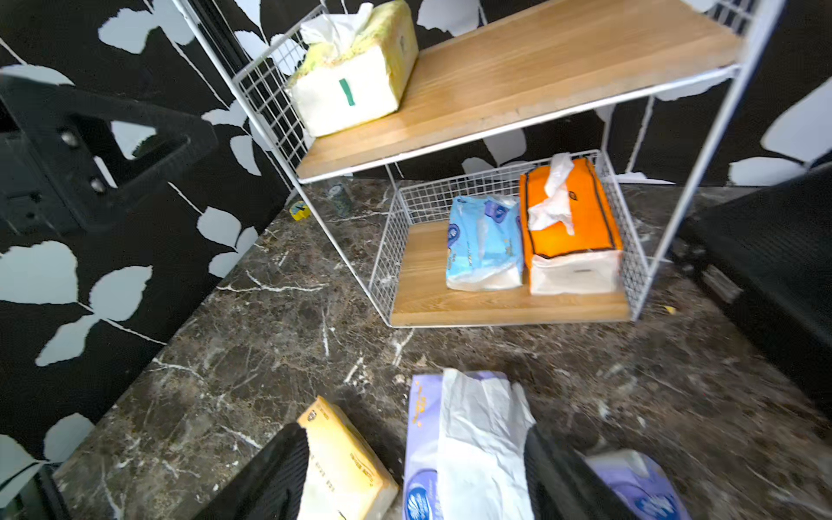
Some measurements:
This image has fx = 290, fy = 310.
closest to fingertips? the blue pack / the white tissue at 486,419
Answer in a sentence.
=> Between the blue pack and the white tissue at 486,419, my fingertips are closest to the white tissue.
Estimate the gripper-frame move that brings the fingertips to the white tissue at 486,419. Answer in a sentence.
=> In the gripper's own frame, the offset from the fingertips to the white tissue at 486,419 is 6.1 cm right, 12.6 cm down and 10.2 cm forward.
